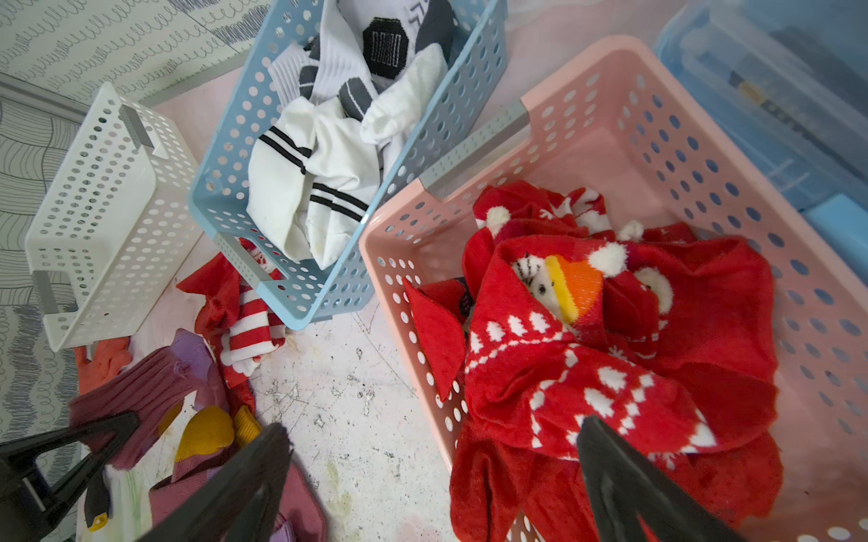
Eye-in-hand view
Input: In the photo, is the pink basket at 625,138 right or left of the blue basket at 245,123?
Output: Right.
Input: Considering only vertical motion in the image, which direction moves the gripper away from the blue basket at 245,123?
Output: Down.
